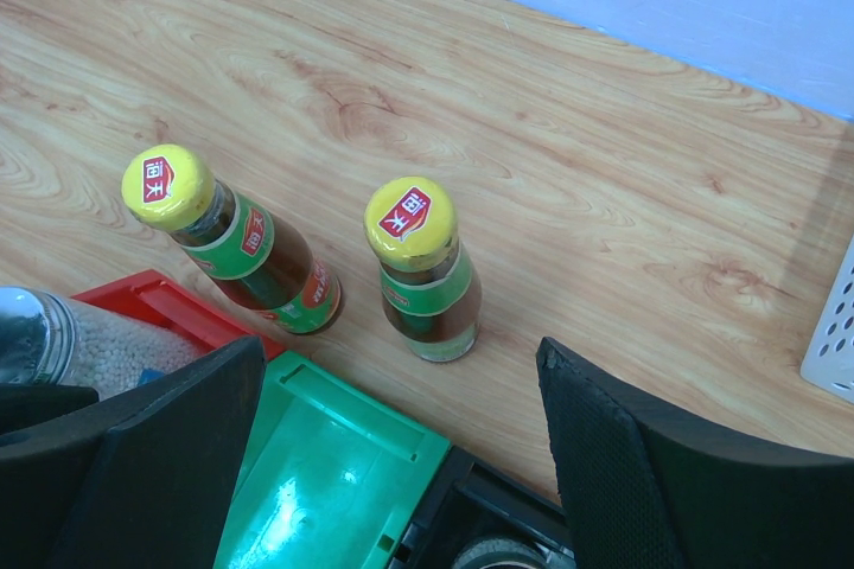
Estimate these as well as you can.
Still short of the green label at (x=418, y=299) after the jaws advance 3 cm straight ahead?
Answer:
yes
